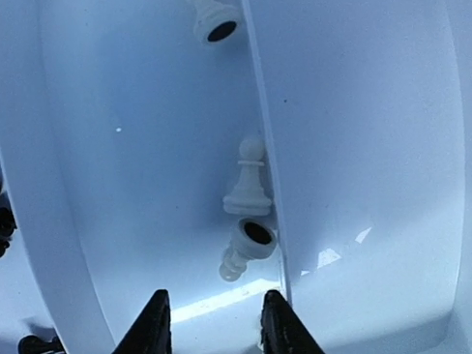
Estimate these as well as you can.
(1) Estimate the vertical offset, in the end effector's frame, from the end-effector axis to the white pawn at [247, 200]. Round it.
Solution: 0.02 m up
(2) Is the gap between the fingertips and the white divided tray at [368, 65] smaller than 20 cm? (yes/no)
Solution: Yes
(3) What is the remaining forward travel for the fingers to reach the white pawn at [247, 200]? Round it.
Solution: 0.03 m
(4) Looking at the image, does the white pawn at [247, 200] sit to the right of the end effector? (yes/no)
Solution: Yes
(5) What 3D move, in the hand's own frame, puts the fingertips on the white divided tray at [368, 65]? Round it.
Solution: 0.05 m to the right / 0.07 m up / 0.04 m forward
